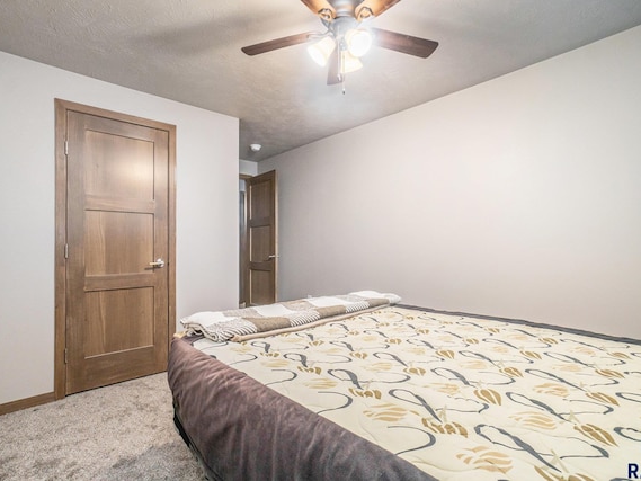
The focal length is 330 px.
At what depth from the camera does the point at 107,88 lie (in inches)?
107

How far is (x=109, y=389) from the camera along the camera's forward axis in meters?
2.59

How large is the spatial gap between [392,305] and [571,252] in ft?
4.33

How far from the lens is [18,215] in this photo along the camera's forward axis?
2316mm

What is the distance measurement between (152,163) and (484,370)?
2.98 meters

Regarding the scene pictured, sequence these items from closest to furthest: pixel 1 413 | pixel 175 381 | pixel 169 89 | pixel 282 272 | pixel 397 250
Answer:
pixel 175 381 → pixel 1 413 → pixel 169 89 → pixel 397 250 → pixel 282 272

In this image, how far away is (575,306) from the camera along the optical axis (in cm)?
234

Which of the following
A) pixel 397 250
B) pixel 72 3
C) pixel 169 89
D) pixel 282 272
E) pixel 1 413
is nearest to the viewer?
pixel 72 3

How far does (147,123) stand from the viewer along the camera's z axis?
2.90 metres

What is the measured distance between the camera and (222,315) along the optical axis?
6.04 feet

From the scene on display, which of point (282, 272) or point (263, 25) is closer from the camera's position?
point (263, 25)

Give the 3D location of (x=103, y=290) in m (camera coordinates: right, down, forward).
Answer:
(-1.78, 0.41, 2.67)

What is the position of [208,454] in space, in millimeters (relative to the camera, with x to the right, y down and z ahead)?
(-379, 727, 1110)

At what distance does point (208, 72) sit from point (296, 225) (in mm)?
2416

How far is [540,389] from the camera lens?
40.7 inches

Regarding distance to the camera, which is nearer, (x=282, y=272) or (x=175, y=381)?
(x=175, y=381)

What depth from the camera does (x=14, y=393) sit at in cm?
227

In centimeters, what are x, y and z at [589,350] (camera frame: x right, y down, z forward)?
(114, 47, 140)

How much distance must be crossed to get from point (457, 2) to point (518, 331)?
1.84 m

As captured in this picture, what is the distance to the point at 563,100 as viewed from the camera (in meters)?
2.40

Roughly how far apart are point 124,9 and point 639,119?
126 inches

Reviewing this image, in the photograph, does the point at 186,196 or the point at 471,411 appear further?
the point at 186,196

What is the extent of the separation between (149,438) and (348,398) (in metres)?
1.57
